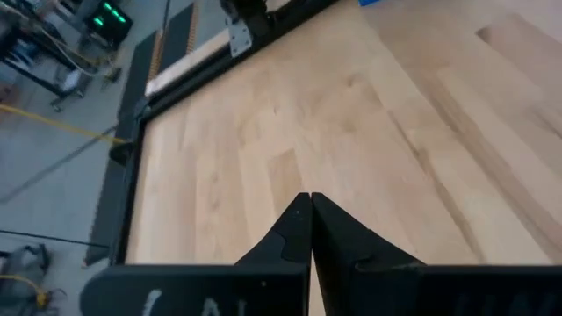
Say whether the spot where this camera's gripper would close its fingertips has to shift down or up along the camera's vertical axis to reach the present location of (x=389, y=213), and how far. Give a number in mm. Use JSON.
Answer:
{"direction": "down", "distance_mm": 39}

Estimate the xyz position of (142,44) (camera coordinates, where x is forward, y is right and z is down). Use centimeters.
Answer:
(365.6, -182.2, -151.0)

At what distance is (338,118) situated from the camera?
0.411m

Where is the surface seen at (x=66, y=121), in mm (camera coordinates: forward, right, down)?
(3668, -2828, -512)

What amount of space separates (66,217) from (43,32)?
8.457 ft

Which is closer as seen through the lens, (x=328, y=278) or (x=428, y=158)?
(x=328, y=278)

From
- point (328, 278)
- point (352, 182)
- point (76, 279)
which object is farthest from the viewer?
point (76, 279)

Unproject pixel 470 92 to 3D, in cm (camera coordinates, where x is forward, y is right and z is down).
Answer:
(33.2, 22.0, -8.0)

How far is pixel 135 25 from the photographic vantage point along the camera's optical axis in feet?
13.939

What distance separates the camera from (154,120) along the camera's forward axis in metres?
0.685

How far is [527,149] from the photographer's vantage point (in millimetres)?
276

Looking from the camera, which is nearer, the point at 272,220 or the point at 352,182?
the point at 352,182

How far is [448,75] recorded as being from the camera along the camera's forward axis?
0.357m

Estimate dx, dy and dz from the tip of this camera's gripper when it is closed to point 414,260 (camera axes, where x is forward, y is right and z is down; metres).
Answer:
(-0.050, 0.018, 0.002)

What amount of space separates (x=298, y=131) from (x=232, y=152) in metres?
0.126

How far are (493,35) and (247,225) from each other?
40.3 cm

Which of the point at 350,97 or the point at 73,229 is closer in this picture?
the point at 350,97

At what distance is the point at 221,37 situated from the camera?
707mm

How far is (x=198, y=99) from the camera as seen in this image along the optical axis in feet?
2.073

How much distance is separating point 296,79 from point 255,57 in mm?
148

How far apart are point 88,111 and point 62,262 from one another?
198.6cm

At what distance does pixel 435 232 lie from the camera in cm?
28.1

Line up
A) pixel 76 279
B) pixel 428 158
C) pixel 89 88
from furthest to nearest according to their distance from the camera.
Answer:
pixel 89 88
pixel 76 279
pixel 428 158

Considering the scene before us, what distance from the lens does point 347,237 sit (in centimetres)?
7.0

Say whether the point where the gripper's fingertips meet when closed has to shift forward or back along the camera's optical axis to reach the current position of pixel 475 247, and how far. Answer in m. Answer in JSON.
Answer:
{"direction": "forward", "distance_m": 0.149}

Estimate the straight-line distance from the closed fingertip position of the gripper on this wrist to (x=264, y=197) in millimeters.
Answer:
302

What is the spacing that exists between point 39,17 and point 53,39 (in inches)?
10.54
